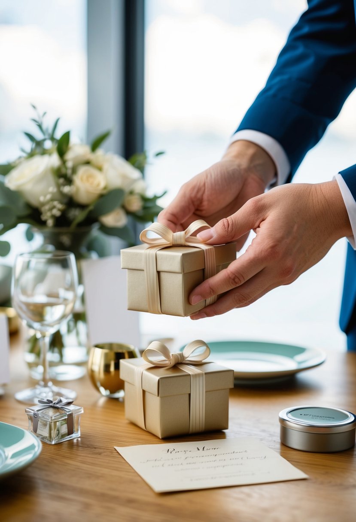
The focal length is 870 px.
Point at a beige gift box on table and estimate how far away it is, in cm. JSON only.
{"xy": [176, 392], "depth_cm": 83.3}
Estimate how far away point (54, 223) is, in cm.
111.2
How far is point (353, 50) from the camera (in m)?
1.17
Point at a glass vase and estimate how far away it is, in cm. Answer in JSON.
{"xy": [75, 324], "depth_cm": 112.4}
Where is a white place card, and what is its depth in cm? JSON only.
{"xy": [208, 463], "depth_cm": 78.2}
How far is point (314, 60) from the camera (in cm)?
115.6
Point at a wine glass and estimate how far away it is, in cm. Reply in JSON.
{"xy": [45, 308], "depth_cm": 96.8}
